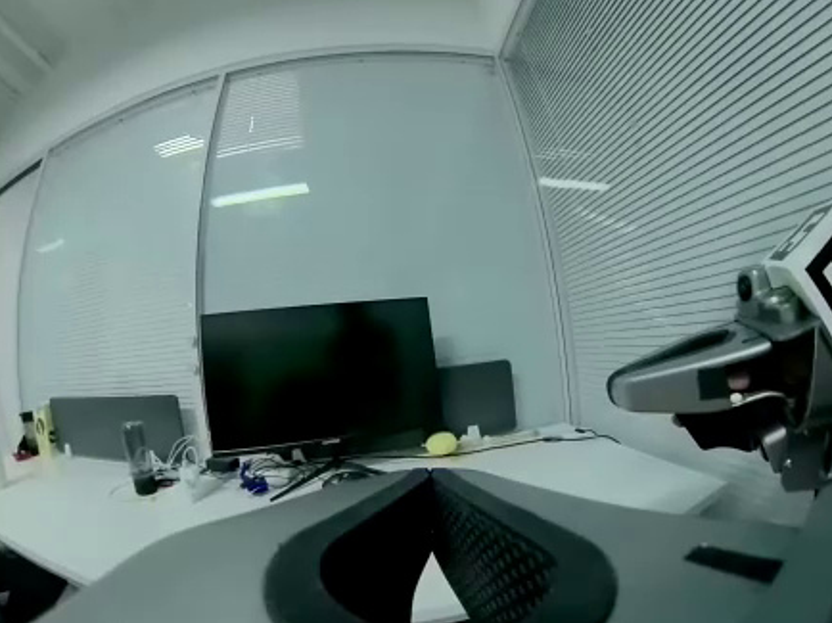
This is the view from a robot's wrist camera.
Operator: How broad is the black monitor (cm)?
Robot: around 36 centimetres
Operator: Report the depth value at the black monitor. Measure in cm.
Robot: around 73 centimetres
